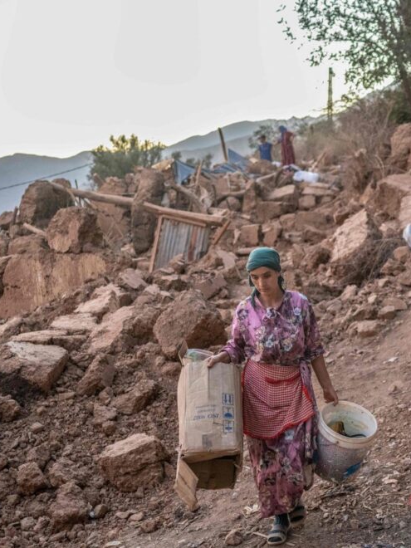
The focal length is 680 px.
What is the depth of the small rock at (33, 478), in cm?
453.1
